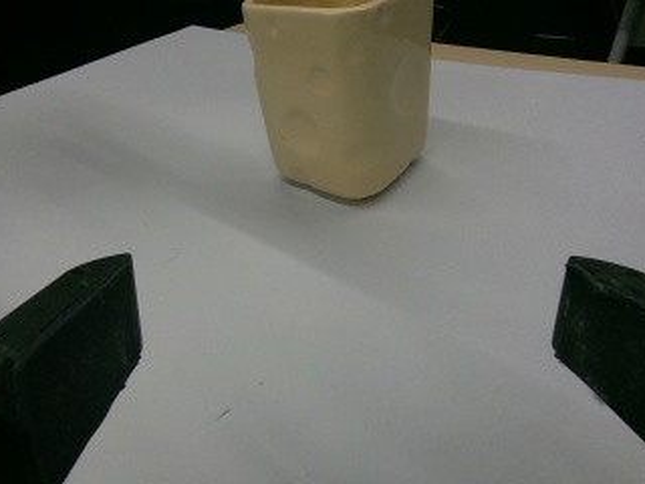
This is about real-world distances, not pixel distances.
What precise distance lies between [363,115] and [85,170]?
0.24 meters

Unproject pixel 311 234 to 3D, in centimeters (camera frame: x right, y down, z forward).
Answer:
(-0.7, -0.4, 25.3)

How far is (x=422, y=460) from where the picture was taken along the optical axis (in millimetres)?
155

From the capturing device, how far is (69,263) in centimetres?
25.8

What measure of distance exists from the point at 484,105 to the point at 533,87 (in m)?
0.05

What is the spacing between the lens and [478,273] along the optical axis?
21.8 cm

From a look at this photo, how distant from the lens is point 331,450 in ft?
0.53

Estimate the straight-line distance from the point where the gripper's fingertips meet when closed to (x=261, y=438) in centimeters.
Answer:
9.2

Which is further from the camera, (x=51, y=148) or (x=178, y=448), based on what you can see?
(x=51, y=148)

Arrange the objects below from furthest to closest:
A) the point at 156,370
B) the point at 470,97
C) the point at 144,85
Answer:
the point at 144,85 → the point at 470,97 → the point at 156,370

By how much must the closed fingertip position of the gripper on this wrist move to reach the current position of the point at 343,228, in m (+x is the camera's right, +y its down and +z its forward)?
(0.008, -0.014, 0.142)

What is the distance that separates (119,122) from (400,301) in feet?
1.10

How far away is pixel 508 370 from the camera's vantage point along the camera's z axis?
0.582 feet

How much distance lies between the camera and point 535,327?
19.1 centimetres

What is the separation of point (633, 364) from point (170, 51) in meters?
0.61

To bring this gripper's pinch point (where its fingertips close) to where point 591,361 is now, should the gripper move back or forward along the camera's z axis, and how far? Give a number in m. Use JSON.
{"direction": "back", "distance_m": 0.027}

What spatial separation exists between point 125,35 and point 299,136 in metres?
1.33

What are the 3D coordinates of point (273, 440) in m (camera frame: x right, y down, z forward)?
(-0.019, 0.075, 0.165)

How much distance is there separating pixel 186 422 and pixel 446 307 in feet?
0.41

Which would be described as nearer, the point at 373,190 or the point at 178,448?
the point at 178,448

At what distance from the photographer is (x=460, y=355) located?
0.605 ft

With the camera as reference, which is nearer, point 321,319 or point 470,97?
point 321,319

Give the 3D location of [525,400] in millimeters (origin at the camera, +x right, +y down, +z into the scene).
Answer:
(76, 60, 167)

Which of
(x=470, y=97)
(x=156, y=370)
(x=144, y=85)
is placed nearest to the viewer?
(x=156, y=370)

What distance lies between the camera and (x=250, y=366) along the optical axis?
19.1cm

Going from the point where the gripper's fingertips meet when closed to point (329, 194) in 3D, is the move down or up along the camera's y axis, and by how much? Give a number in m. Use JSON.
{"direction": "up", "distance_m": 0.037}

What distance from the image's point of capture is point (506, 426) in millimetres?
161
